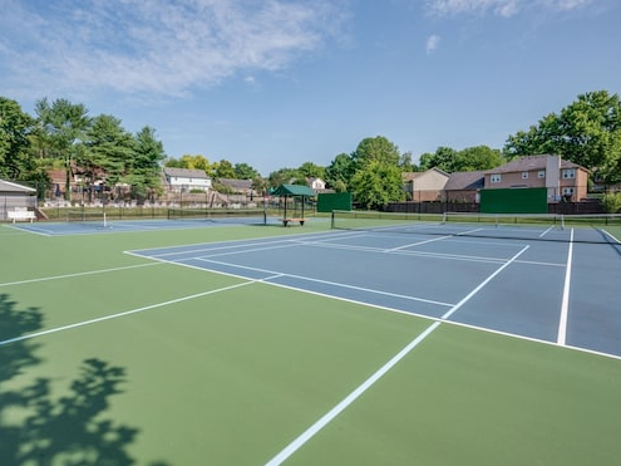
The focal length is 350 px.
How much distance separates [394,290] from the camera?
7.26 metres

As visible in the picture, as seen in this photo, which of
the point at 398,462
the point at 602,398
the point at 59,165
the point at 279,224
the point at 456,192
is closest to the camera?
the point at 398,462

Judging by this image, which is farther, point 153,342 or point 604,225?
point 604,225

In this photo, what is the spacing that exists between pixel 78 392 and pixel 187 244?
11.9 m

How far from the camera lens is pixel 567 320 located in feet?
18.5

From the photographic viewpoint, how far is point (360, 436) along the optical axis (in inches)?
108

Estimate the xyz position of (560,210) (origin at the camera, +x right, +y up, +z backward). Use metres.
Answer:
(25.62, 2.35, -37.25)

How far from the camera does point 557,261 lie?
11176 millimetres

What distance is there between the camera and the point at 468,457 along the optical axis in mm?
2538

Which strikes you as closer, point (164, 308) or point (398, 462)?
point (398, 462)

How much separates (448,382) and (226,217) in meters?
35.8

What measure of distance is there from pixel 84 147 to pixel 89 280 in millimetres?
48650

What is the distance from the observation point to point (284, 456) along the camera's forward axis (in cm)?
248

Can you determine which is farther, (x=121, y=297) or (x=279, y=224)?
(x=279, y=224)

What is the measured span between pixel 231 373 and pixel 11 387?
2111 mm

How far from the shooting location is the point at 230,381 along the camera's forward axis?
354 cm

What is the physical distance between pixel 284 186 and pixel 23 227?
17422 mm

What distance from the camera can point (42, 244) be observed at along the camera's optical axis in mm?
14058

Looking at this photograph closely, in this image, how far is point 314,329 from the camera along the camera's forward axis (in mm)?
5039

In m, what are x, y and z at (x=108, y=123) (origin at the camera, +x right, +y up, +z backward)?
(-28.61, 15.42, -47.83)

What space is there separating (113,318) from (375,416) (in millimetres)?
4281

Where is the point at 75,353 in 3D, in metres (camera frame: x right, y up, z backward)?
(-2.80, -1.43, -4.06)

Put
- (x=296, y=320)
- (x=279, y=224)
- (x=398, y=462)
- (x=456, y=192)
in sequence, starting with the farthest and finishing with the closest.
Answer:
(x=456, y=192) > (x=279, y=224) > (x=296, y=320) > (x=398, y=462)
